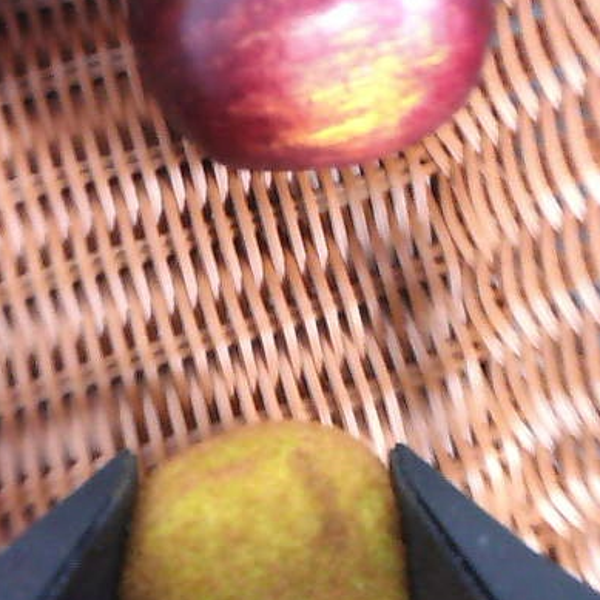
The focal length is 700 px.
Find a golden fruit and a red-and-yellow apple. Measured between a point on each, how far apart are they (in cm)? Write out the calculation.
Golden fruit: pixel (266, 554), depth ≈ 9.6 cm
Red-and-yellow apple: pixel (309, 37), depth ≈ 11.2 cm
Offset across the image ≈ 7.7 cm
Depth offset = 11.2 - 9.6 = 1.6 cm
Total distance = √(offset across the image² + depth offset²) = √(7.7² + 1.6²) = 7.9 cm
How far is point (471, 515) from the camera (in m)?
0.095
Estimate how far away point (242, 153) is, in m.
0.130
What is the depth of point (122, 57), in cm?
16.1
